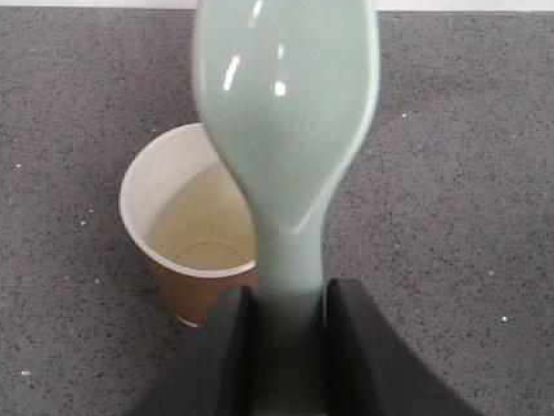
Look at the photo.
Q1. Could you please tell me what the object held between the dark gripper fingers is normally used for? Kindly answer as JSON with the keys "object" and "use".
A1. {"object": "spoon", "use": "scooping, stirring or eating food"}

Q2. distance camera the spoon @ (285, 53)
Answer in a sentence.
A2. The spoon @ (285, 53) lies at roughly 12.4 centimetres from the camera.

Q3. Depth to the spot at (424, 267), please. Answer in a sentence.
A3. The camera sees the spot at (424, 267) at a depth of 45.0 centimetres.

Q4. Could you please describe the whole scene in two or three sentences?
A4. A glossy, pale green spoon fills the middle of the view, held by dark gripper fingers at the bottom edge. Behind it and to the left stands an open cup, brown on the outside and white on the inside. Both are seen against a grey, speckled surface, with a pale strip along the top edge.

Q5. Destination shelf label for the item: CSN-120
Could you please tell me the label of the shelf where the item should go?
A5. The item should go to the shelf labelled CSN-120.

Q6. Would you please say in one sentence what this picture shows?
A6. A pale green spoon is held upright in the view by dark gripper fingers, with a brown cup with a white interior behind it on a speckled grey surface.

